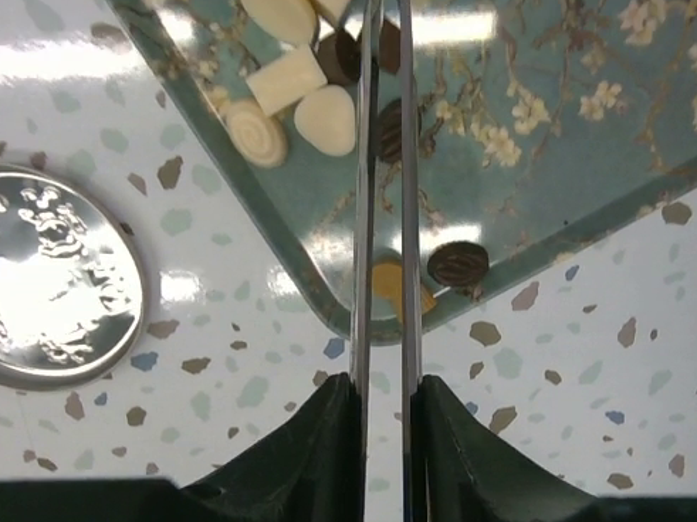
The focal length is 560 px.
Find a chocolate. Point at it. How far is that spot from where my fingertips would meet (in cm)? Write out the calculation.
Where the fingertips would meet: at (385, 386), depth ≈ 14.9 cm
Chocolate: at (459, 264), depth ≈ 32.2 cm
Forward = object depth − fingertip depth = 32.2 − 14.9 = 17.3 cm
Right of the fingertips ≈ 4.1 cm
Down from the fingertips ≈ -4.9 cm
Total distance = √(forward² + right² + down²) = √(17.3² + 4.1² + (-4.9)²) = 18.4 cm
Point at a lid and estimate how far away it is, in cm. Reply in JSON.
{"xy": [36, 282], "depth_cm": 33.0}
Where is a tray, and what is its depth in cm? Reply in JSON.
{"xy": [588, 94], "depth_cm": 30.4}
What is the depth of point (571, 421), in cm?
38.7
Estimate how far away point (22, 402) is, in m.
0.36
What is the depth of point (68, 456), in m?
0.38
